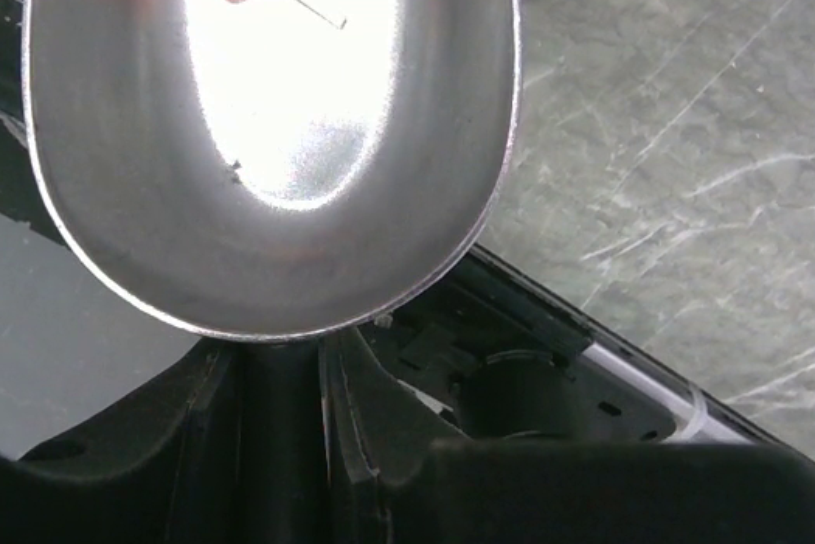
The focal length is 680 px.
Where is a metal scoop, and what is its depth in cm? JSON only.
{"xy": [270, 151], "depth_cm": 14.3}
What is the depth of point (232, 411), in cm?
9.9
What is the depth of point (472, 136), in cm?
11.9
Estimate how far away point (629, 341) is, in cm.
36.5
